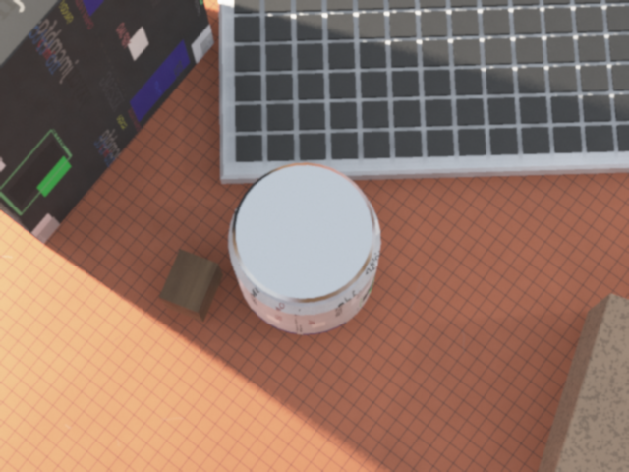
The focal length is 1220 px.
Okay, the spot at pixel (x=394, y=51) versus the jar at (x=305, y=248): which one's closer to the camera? the jar at (x=305, y=248)
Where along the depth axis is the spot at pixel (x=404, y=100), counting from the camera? around 73cm
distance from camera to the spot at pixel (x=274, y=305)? around 64cm
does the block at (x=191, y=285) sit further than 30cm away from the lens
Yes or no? yes
